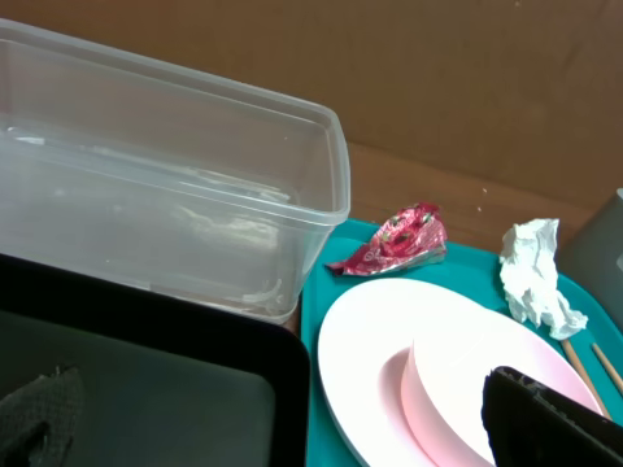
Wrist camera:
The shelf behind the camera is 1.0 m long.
Q1. Are the camera and the wrapper at [399, 243] separated by more than 900 mm? Return a boolean.
A1. False

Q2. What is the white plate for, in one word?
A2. Serving

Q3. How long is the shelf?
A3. 1.0 m

Q4. Can you measure the tub at [101, 195] to the wrapper at [399, 243]? Roughly is fine.
A4. Roughly 261 mm.

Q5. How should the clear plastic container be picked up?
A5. Grip it gently by the rim or a side wall so the thin plastic doesn't bend.

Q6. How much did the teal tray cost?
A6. Can't tell from the photo.

Q7. Could you estimate how far the plate at [388, 350] is from the camera? Roughly is fine.
A7. It's 308 mm away.

